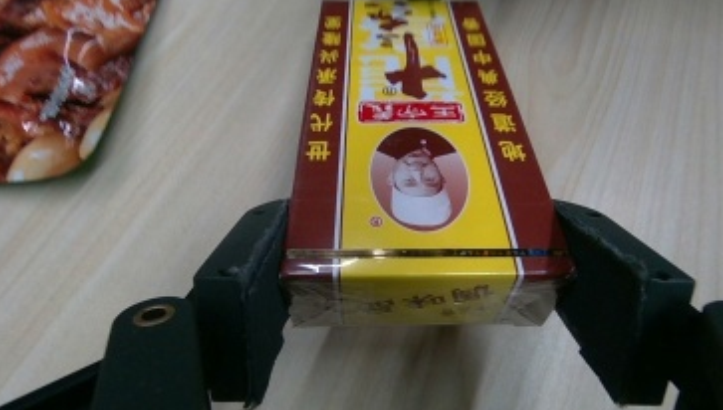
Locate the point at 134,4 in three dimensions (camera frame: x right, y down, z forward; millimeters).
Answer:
(-94, -83, 180)

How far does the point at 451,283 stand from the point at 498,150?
0.034 meters

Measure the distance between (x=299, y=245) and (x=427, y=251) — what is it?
0.073 ft

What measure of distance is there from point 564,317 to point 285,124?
4.55 inches

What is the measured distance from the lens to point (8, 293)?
132 millimetres

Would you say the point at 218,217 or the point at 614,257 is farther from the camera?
the point at 218,217

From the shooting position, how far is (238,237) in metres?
0.074

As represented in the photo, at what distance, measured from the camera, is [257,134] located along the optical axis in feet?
0.518

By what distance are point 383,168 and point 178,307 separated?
45 millimetres

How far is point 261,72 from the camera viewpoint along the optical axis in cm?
17.2

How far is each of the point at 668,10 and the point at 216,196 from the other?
0.689 feet

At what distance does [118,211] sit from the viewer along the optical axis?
0.144m

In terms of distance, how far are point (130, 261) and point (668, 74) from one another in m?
0.213

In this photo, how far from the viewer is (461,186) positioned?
0.277 feet

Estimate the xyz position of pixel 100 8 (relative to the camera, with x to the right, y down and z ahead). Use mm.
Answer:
(-106, -80, 178)

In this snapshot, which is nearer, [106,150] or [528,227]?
[528,227]

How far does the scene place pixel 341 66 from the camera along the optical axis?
11.6 centimetres

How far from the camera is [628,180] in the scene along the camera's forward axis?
14.8 cm

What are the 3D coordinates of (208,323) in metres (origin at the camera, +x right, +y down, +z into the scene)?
(-0.023, 0.018, 0.065)

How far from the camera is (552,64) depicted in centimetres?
17.3

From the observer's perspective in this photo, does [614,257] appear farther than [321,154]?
No

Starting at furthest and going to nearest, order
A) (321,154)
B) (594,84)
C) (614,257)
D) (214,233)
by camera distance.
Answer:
(594,84), (214,233), (321,154), (614,257)

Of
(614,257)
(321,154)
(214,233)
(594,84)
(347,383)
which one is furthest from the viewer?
(594,84)
